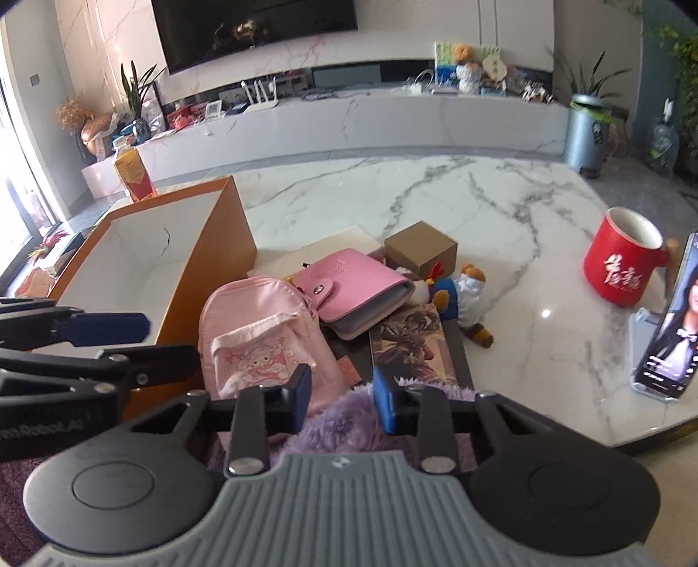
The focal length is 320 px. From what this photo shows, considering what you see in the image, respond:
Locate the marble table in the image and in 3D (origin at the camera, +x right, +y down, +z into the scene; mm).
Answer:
(436,196), at (159, -167, 507)

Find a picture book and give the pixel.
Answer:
[410, 345]

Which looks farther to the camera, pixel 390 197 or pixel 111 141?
pixel 111 141

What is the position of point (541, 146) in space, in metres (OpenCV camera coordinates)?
(1.128, -0.850, 1.435)

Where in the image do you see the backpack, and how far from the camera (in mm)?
(262, 340), 215 mm

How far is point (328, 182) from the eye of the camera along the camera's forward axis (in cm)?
59.3

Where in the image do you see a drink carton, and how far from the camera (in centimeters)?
(133,172), 60.2 centimeters

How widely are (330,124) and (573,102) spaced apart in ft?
4.50

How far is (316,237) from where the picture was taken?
0.47 metres

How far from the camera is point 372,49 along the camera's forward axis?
142.7cm

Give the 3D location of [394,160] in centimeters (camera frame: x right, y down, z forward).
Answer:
(10.8, -28.3, 62.4)

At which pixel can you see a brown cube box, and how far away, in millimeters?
(421, 251), 347 millimeters

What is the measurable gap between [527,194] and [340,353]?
0.46m

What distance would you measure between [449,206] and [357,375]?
0.35 metres

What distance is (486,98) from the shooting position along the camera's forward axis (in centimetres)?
133.7

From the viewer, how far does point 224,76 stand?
163.0cm

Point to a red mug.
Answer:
[624,266]

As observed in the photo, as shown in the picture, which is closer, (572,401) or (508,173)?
(572,401)

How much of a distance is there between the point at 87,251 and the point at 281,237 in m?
0.30

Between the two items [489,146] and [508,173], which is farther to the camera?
[489,146]

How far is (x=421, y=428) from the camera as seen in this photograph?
0.232 ft

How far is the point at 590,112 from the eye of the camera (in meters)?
1.03

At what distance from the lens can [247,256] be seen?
41.9 cm
